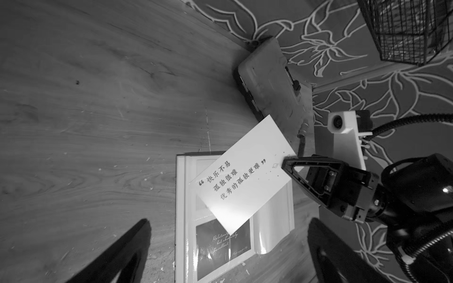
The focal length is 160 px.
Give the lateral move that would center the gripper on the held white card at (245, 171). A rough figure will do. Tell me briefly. Probably 0.02 m right.
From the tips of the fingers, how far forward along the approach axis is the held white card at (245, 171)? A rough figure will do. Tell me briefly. That'd be 0.12 m.
